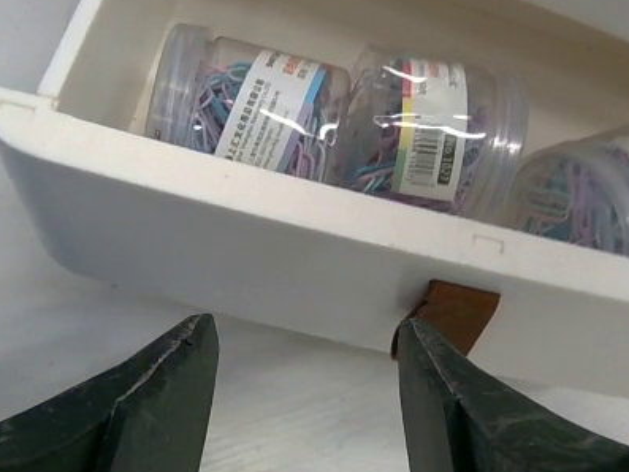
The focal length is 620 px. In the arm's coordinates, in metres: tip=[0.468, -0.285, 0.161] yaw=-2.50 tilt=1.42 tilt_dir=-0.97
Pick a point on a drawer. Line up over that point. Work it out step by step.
Drawer: pixel (151, 216)
Spot straight below the gripper: (234, 458)
Error right in the picture ≈ -0.040 m
Error up in the picture ≈ 0.030 m
Picture right, in the arm's axes = (cos(yaw), sin(yaw)) = (cos(-2.50), sin(-2.50)) = (-0.801, -0.598)
Picture up, in the arm's axes = (-sin(yaw), cos(yaw)) = (0.598, -0.801)
Move = error right * picture right + error up * picture up = -0.040 * (-0.801, -0.598) + 0.030 * (0.598, -0.801) = (0.050, 0.000) m
New position = tip + move = (0.468, -0.285) + (0.050, 0.000) = (0.518, -0.285) m
Length of the move = sqrt(0.050^2 + 0.000^2) = 0.050 m
Lined up before the move (within 0.02 m)? 0.050 >= 0.02, so no
